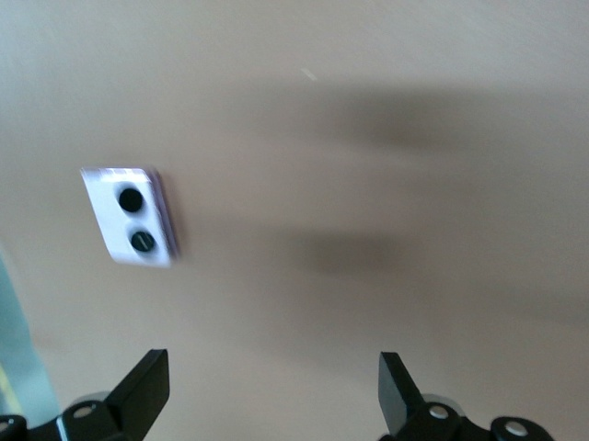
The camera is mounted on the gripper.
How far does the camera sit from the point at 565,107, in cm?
About 19.1 cm.

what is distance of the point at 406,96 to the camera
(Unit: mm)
About 216 mm.

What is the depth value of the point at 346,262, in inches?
About 10.9 in.

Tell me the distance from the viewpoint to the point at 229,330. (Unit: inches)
About 13.9 in.

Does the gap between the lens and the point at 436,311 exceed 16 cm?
Yes.

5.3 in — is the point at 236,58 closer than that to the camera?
No.

